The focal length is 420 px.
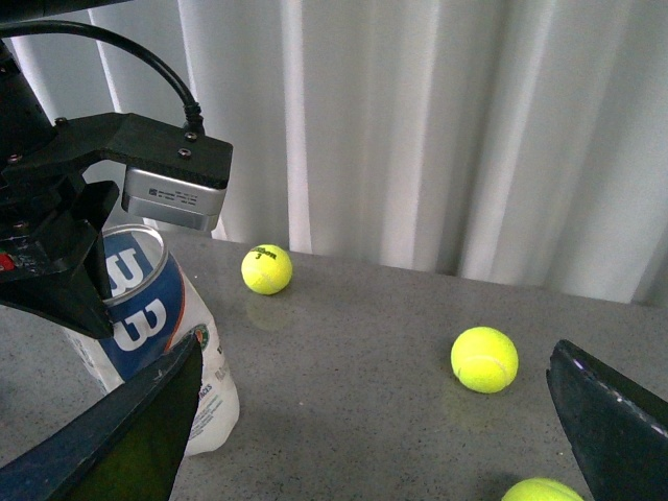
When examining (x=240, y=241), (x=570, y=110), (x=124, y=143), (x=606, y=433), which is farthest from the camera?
(x=240, y=241)

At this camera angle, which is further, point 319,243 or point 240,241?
point 240,241

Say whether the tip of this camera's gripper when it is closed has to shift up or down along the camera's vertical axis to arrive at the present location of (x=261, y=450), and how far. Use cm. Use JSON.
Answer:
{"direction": "down", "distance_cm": 15.9}

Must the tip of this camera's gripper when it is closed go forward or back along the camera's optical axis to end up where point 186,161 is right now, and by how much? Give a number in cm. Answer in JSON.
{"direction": "forward", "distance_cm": 8.3}

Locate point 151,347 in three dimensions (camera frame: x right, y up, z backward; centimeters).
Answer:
(-11.1, -5.6, -25.2)

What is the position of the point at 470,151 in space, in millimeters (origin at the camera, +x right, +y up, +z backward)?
(188, 144, -574)

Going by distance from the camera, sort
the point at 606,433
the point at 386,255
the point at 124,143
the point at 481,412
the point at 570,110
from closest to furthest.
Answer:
the point at 606,433 → the point at 124,143 → the point at 481,412 → the point at 570,110 → the point at 386,255

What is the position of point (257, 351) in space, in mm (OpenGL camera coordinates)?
(-92, -114, -497)

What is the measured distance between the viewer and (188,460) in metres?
0.374

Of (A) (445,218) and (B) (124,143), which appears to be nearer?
(B) (124,143)

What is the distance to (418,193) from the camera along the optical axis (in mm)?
584

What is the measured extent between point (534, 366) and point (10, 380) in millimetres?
588

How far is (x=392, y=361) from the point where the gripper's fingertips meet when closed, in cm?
40.0

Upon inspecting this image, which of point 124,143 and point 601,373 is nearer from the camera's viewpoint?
point 601,373

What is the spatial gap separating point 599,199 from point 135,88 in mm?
675

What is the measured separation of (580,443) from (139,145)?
18.9cm

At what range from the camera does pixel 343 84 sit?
1.824 ft

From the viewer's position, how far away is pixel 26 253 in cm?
18.5

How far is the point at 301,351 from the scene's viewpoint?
0.497 meters

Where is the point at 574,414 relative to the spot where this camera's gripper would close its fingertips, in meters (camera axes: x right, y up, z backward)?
(0.045, -0.012, 0.010)

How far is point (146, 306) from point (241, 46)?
45.2 centimetres

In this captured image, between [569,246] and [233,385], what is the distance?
1.673 feet

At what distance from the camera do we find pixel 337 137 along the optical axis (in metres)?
0.593

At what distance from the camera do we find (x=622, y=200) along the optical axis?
53.2 centimetres

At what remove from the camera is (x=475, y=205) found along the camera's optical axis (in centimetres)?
59.4

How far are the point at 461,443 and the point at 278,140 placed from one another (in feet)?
1.539

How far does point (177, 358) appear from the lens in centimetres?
8.7
